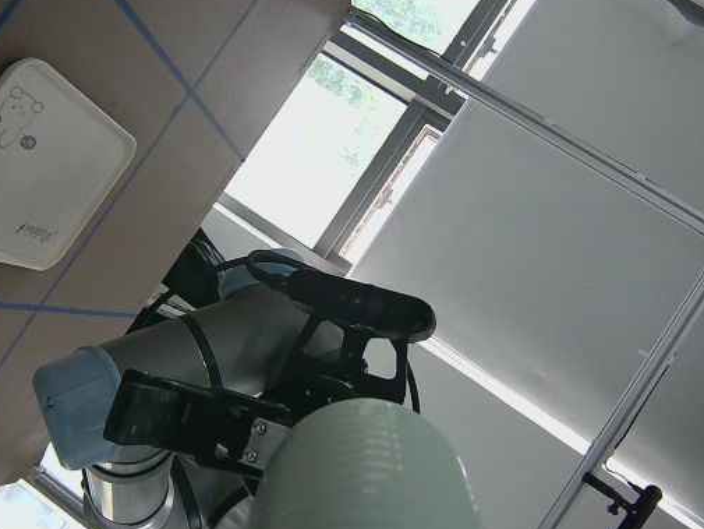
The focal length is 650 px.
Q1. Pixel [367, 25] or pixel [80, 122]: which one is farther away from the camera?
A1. pixel [367, 25]

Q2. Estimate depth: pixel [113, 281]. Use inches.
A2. 43.9 inches

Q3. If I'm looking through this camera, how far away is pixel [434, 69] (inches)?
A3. 53.5 inches

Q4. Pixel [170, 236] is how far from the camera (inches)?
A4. 48.3 inches

